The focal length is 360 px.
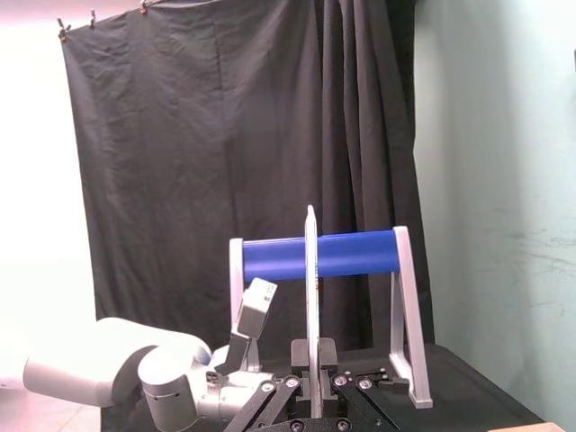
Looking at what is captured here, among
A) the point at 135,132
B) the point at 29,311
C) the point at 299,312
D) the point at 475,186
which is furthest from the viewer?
the point at 29,311

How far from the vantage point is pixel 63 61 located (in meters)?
1.498

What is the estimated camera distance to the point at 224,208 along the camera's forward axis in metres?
1.330

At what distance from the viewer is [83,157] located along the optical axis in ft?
4.768

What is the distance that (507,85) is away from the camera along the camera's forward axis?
0.867m

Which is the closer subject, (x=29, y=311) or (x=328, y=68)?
(x=328, y=68)

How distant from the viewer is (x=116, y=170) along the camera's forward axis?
57.15 inches

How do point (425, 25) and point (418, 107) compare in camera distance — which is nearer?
point (425, 25)

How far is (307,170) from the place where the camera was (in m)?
1.216

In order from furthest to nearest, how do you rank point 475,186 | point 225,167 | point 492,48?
point 225,167, point 475,186, point 492,48

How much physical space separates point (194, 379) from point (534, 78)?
905 mm

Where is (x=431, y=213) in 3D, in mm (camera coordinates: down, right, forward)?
(-30, 522, 1320)

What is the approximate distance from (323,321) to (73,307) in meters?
1.749

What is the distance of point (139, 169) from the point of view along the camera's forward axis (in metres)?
1.421

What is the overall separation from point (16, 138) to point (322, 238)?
2.423 m

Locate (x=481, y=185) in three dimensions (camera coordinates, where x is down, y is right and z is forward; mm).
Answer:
(-103, 543, 1011)

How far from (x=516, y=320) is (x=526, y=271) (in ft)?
0.488

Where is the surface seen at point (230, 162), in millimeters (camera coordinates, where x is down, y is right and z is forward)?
(-219, -225, 1313)

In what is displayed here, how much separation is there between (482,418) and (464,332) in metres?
0.744

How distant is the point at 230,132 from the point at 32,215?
5.423 feet

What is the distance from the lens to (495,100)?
0.912m

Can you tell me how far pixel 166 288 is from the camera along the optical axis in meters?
1.408
